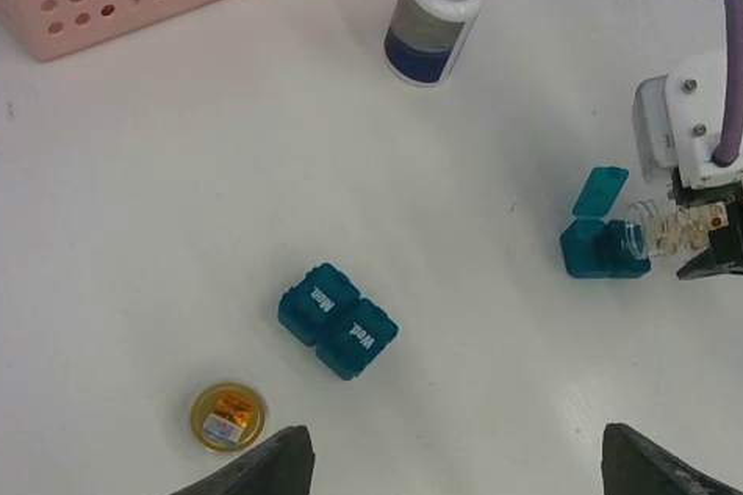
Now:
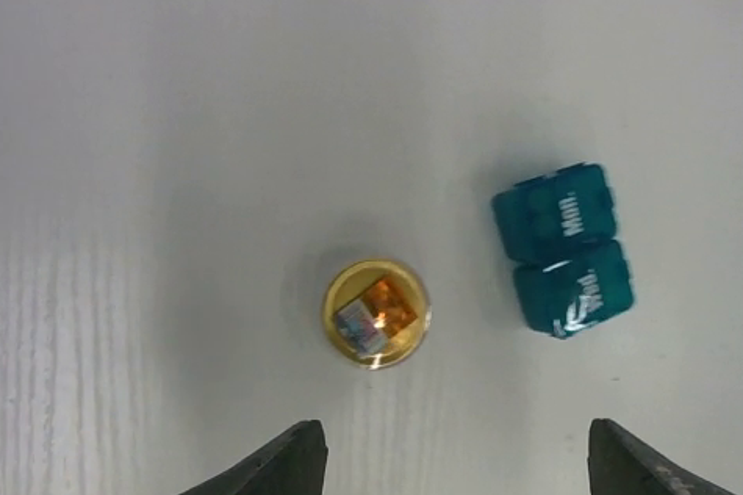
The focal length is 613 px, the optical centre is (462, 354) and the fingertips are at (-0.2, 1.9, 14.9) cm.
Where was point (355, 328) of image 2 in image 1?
[217, 431]
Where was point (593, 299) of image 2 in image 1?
[366, 339]
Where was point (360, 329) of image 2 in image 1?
[221, 430]
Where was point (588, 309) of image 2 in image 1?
[367, 347]
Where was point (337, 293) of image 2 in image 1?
[198, 415]
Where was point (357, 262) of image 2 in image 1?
[203, 391]
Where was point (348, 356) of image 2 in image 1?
[221, 450]
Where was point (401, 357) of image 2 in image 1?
[257, 435]
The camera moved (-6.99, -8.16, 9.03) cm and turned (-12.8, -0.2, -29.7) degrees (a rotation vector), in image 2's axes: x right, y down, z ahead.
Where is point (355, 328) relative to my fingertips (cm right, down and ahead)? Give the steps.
Match in image 1: (217, 431)
Lens distortion: small
Without the rotation = (217, 431) rotated by (12.8, 0.2, 29.7) degrees = (244, 166)
Parallax in y = 166 − 328 = -162 px
Pixels from centre = 166 − 354 = -188 px
Depth = (focal length × move down − pixels from centre × move ahead) / parallax = (613 × (-8.16) − (-188) × 9.03) / (-162) = (-5002.08 − (-1697.64)) / (-162) = -3304.44 / (-162) = 20.4 cm
Right of the camera = (x − centre x) × depth / focal length = (355 − 462) × 20.4 / 613 = -3.6 cm
Down from the camera = (y − centre y) × depth / focal length = (328 − 354) × 20.4 / 613 = -0.9 cm
From the fingertips = (right, down, depth) − fingertips = (-3.6, -0.9, 20.4) − (-0.2, 1.9, 14.9) = (-3.4, -2.8, 5.5) cm
If I closed now, would that point be between the fingertips? no
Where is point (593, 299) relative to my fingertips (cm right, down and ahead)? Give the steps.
Match in image 1: (366, 339)
Lens distortion: small
Without the rotation = (366, 339) rotated by (12.8, 0.2, 29.7) degrees = (421, 157)
Parallax in x = 421 − 593 = -172 px
Pixels from centre = 421 − 462 = -41 px
Depth = (focal length × move right − pixels from centre × move ahead) / parallax = (613 × (-6.99) − (-41) × 9.03) / (-172) = (-4284.87 − (-370.23)) / (-172) = -3914.64 / (-172) = 22.8 cm
Right of the camera = (x − centre x) × depth / focal length = (593 − 462) × 22.8 / 613 = 4.9 cm
Down from the camera = (y − centre y) × depth / focal length = (299 − 354) × 22.8 / 613 = -2.0 cm
From the fingertips = (right, down, depth) − fingertips = (4.9, -2.0, 22.8) − (-0.2, 1.9, 14.9) = (5.1, -3.9, 7.9) cm
If I closed now, would that point be between the fingertips? no
